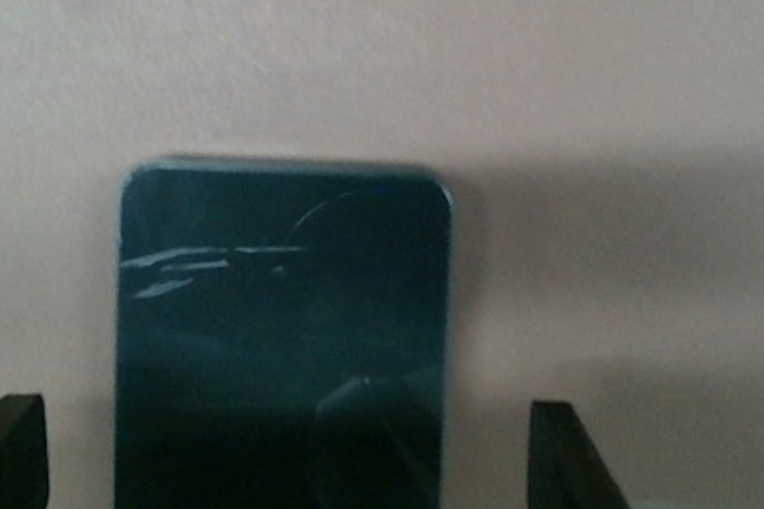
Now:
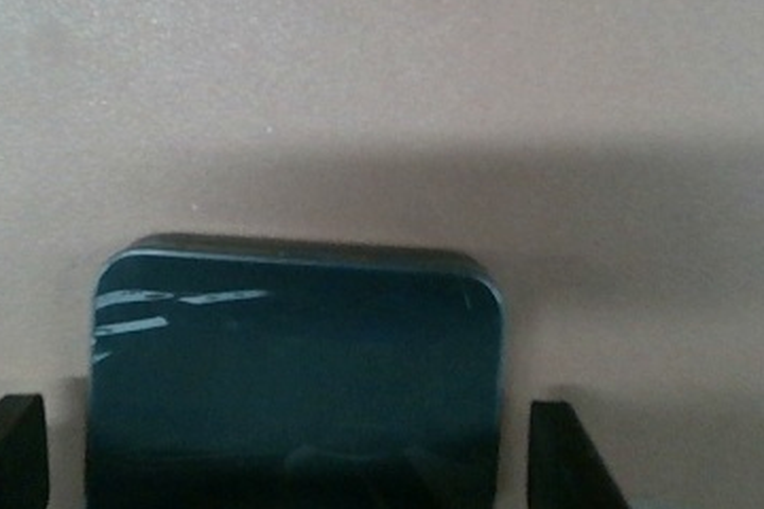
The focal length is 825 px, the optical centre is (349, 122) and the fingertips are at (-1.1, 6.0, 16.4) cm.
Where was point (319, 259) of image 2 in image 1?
[304, 170]
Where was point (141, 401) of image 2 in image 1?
[161, 319]
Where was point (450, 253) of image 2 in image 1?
[414, 165]
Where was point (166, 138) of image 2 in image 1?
[176, 76]
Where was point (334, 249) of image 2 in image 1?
[317, 163]
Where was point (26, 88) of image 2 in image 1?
[59, 37]
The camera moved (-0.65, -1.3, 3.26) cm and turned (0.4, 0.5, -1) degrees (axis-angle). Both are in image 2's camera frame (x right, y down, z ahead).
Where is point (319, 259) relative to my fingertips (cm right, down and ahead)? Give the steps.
In image 1: (304, 170)
Lens distortion: small
Corrected for the turn = (304, 170) rotated by (-0.4, -0.5, 1) degrees = (296, 175)
Shift in y = 175 − 259 = -84 px
Pixels from centre = 175 − 122 = 53 px
Depth = (focal length × move down − pixels from centre × move ahead) / shift = (825 × (-1.3) − 53 × 3.26) / (-84) = (-1072.5 − 172.78) / (-84) = -1245.28 / (-84) = 14.8 cm
Right of the camera = (x − centre x) × depth / focal length = (319 − 349) × 14.8 / 825 = -0.5 cm
Down from the camera = (y − centre y) × depth / focal length = (259 − 122) × 14.8 / 825 = 2.5 cm
Offset = (right, down, depth) − fingertips = (-0.5, 2.5, 14.8) − (-1.1, 6.0, 16.4) = (0.6, -3.5, -1.6) cm
Between the fingers? no
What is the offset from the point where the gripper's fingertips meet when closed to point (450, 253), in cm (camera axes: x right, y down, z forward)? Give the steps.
In image 1: (414, 165)
Lens distortion: small
Corrected for the turn = (414, 165) rotated by (-0.4, -0.5, 1) degrees = (406, 172)
Shift in y = 172 − 253 = -81 px
Pixels from centre = 172 − 122 = 50 px
Depth = (focal length × move down − pixels from centre × move ahead) / shift = (825 × (-1.3) − 50 × 3.26) / (-81) = (-1072.5 − 163) / (-81) = -1235.5 / (-81) = 15.3 cm
Right of the camera = (x − centre x) × depth / focal length = (450 − 349) × 15.3 / 825 = 1.9 cm
Down from the camera = (y − centre y) × depth / focal length = (253 − 122) × 15.3 / 825 = 2.4 cm
Offset = (right, down, depth) − fingertips = (1.9, 2.4, 15.3) − (-1.1, 6.0, 16.4) = (3.0, -3.6, -1.1) cm
Between the fingers? no
